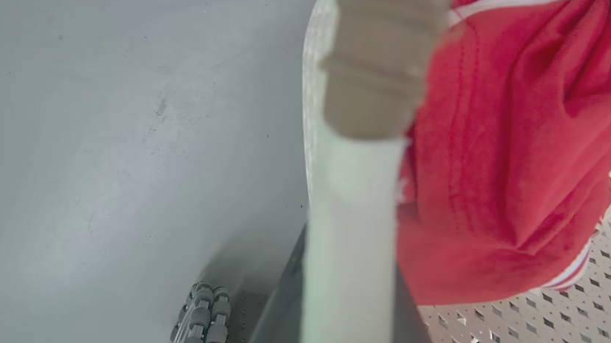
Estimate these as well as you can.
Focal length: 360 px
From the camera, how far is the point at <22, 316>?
Around 47.1 cm
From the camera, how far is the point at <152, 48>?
Around 39.8 cm
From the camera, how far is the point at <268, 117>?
Around 42.6 cm
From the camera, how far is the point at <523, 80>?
Around 12.4 cm
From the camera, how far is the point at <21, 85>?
Around 39.9 cm
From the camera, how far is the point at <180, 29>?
Around 39.5 cm
